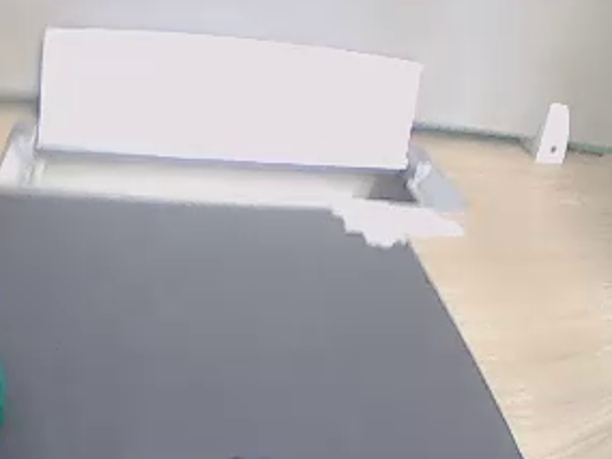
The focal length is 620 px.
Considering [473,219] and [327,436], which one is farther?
[473,219]

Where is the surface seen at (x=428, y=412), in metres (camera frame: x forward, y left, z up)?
(0.272, -0.062, -0.091)

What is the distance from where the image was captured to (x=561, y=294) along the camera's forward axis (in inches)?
14.83

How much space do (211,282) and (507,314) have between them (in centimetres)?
18.2

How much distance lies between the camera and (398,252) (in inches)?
15.47

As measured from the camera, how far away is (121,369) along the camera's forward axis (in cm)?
26.0

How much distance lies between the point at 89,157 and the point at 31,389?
0.902ft

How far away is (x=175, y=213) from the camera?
1.250 ft

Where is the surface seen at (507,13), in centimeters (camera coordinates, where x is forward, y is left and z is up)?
(50.9, -19.9, 19.5)

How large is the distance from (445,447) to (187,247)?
0.638 ft

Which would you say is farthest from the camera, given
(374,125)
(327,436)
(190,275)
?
(374,125)

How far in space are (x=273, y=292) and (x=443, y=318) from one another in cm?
10.0

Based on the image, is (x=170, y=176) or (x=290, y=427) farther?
(x=170, y=176)

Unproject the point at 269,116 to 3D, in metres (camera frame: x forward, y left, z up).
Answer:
(0.491, 0.029, 0.091)

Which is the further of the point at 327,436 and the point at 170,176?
the point at 170,176

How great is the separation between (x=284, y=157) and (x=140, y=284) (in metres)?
0.225

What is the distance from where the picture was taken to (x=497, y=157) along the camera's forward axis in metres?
0.574

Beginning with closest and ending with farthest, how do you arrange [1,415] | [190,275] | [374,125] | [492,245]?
[1,415] → [190,275] → [492,245] → [374,125]

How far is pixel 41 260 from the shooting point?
1.022ft

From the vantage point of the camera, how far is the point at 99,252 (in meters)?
0.332

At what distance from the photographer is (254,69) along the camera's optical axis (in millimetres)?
468

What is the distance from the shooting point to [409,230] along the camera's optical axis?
1.381 feet

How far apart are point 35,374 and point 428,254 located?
257 millimetres
